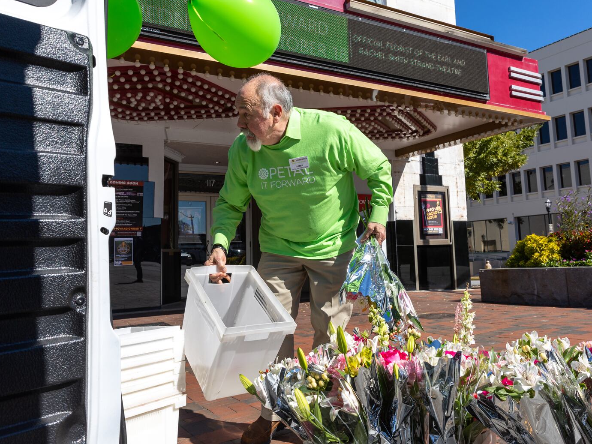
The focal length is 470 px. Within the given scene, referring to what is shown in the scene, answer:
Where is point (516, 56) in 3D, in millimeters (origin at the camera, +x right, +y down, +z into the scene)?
(4166, -3137, 8995)

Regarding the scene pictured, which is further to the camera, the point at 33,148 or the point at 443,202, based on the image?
the point at 443,202

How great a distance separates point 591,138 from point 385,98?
33.7m

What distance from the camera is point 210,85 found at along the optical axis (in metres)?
6.88

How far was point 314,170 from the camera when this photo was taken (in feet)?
8.56

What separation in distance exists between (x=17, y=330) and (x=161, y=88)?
623cm

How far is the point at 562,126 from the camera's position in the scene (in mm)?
36555

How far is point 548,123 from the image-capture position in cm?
3808

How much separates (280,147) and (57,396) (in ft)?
5.80

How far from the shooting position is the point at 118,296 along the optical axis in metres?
7.94

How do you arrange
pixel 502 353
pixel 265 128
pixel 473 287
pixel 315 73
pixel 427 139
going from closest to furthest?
pixel 502 353, pixel 265 128, pixel 315 73, pixel 427 139, pixel 473 287

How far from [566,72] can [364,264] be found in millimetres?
40442

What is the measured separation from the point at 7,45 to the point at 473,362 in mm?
1694

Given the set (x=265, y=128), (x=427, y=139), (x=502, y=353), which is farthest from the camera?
(x=427, y=139)

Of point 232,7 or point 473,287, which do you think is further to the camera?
point 473,287

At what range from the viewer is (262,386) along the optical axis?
1905 mm

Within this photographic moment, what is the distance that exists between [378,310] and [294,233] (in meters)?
0.77

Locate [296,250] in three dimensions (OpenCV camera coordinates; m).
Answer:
(0.00, 0.16, 2.70)

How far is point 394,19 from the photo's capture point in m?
7.49

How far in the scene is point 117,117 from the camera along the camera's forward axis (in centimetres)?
805

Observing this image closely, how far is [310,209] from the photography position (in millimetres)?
2636

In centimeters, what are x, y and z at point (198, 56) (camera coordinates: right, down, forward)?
(-118, -201, 564)

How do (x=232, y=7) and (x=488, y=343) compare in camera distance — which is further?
(x=488, y=343)
